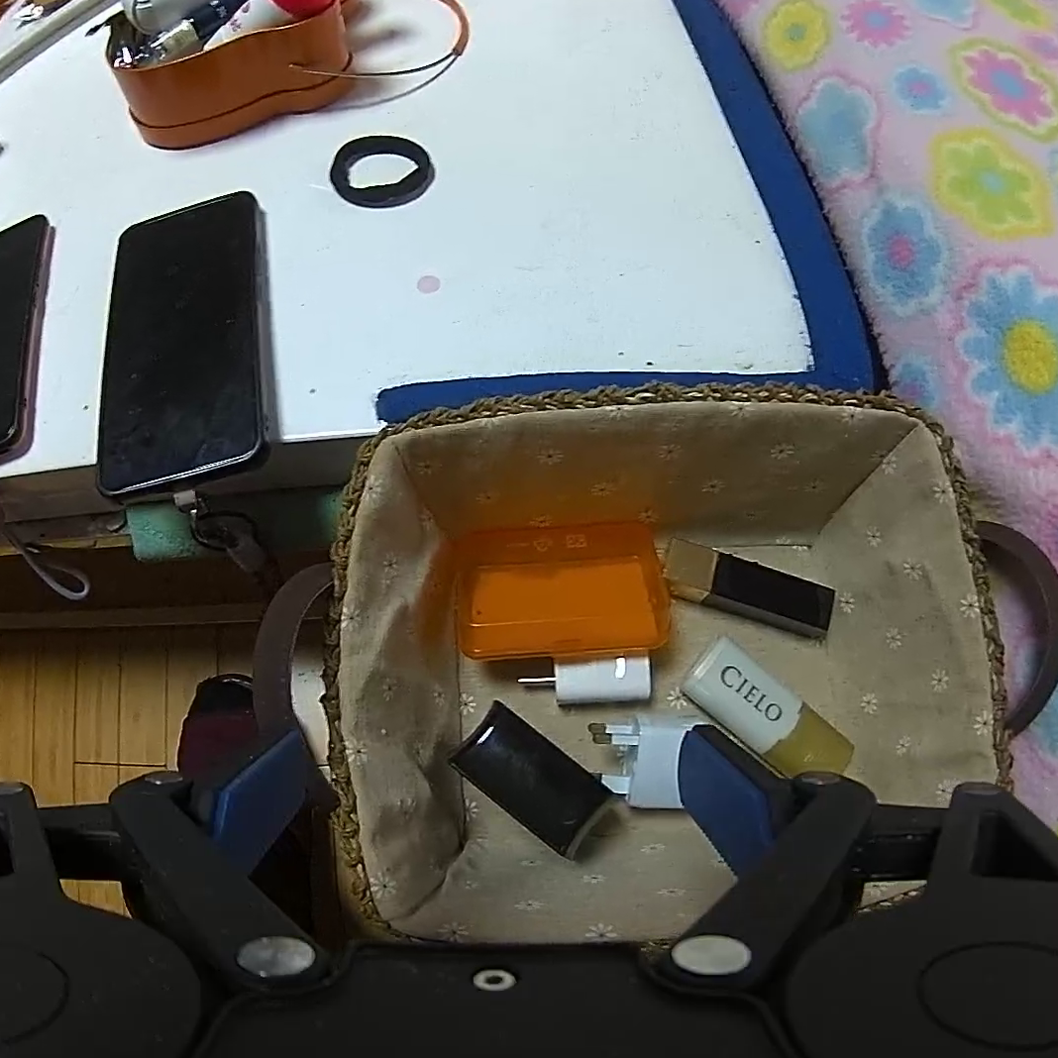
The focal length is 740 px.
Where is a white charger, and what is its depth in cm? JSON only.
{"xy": [603, 682], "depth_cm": 29.7}
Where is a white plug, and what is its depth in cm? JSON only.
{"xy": [638, 747], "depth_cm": 27.7}
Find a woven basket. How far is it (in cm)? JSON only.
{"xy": [925, 476], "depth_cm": 25.2}
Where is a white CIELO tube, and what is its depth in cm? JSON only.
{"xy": [762, 707], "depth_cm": 29.3}
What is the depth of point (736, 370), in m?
0.296
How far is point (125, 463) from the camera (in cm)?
27.3
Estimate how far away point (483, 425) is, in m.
0.256
